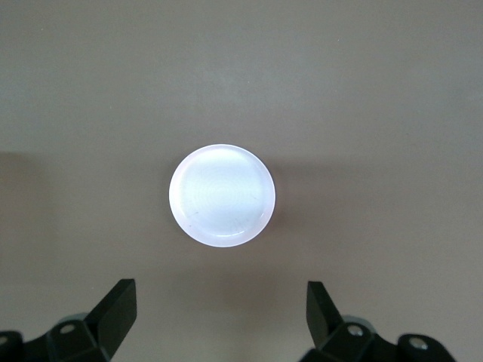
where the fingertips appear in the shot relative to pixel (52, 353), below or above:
Above
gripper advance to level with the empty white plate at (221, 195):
366mm
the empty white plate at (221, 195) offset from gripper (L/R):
Left 25mm
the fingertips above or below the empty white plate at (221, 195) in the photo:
Below
